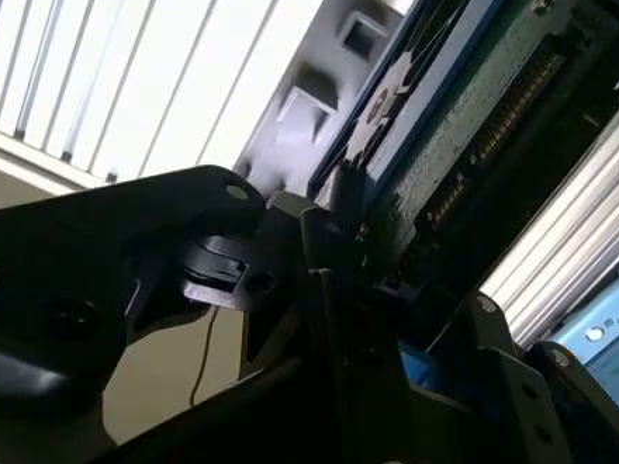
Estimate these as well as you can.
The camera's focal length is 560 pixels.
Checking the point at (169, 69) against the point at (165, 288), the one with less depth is the point at (165, 288).
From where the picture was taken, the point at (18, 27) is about 18.0 in away.
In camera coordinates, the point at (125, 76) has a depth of 18.5 in.
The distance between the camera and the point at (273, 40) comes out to 17.6 in.
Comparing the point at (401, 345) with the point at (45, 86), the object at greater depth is the point at (45, 86).
